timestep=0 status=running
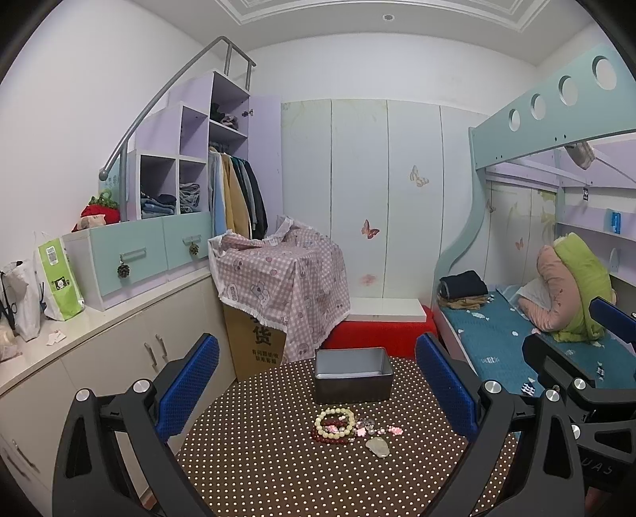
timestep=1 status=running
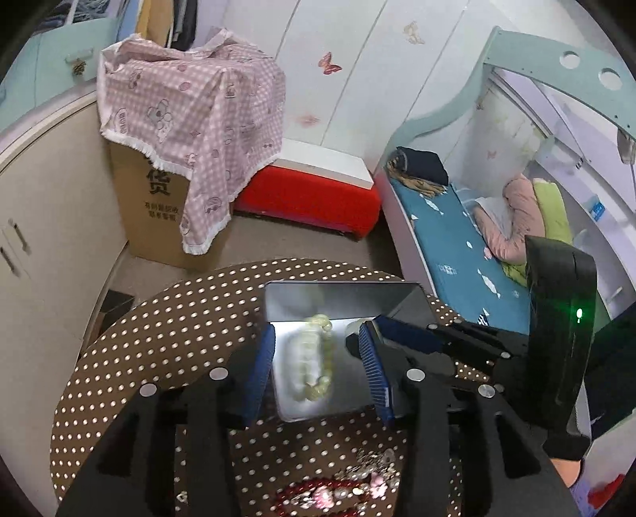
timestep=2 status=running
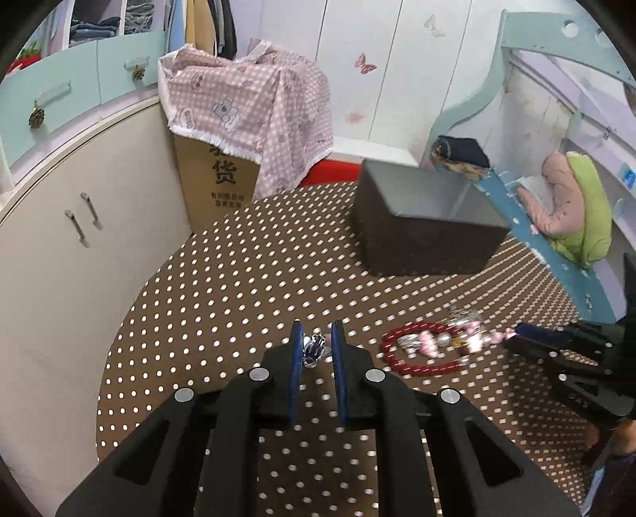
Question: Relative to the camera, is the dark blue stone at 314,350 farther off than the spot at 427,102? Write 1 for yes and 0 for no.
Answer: 0

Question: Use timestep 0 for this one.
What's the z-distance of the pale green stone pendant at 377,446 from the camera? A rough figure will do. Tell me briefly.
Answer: Somewhere near 0.3 meters.

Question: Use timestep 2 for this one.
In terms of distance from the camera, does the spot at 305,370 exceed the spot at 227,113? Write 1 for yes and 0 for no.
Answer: 0

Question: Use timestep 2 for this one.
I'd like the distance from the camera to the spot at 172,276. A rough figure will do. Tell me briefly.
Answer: Looks like 0.2 meters.

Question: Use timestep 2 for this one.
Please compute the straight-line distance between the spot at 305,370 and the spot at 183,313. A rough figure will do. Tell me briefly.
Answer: Somewhere around 0.1 meters.

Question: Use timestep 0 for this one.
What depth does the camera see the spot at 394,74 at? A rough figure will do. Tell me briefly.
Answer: 1.4 meters from the camera.

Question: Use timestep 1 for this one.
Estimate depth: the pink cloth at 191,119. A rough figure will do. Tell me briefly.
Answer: About 0.5 meters from the camera.

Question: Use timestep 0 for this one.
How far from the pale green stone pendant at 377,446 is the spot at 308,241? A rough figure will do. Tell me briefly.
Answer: That's roughly 1.3 meters.

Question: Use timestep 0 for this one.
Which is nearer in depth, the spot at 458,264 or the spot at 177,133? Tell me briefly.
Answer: The spot at 177,133 is the nearer one.

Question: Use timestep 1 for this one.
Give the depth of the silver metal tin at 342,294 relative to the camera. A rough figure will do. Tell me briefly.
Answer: About 0.2 meters from the camera.

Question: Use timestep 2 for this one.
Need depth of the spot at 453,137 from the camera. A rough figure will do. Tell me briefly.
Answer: The depth is 1.2 meters.

